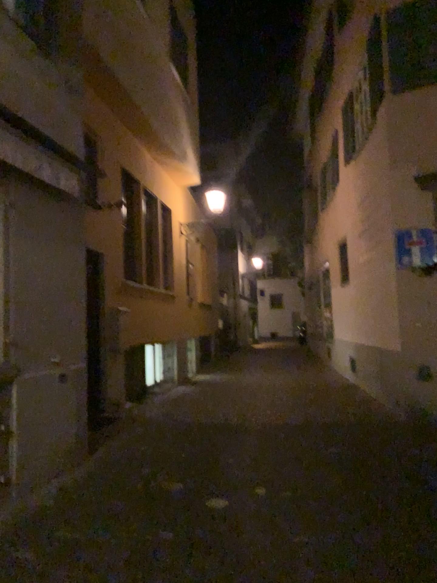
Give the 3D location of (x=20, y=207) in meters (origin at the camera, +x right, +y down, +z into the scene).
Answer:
(-1.73, -0.68, 4.20)

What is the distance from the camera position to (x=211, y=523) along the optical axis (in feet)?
11.4

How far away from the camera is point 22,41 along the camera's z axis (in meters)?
4.33

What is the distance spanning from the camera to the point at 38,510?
3.64m

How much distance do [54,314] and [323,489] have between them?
2.95 metres

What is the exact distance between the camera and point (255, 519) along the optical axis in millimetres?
3545

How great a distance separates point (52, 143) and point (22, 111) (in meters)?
0.36

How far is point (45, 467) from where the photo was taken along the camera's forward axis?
4.28m

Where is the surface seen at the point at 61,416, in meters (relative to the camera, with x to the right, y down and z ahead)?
(-1.51, 1.28, 4.64)

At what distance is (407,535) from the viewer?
3234 mm

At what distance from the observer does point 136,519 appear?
3.53 m

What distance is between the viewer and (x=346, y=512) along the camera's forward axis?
3604mm

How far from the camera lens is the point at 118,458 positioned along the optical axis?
16.2 ft

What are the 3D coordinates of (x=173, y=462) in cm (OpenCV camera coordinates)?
(-45, 179, 484)
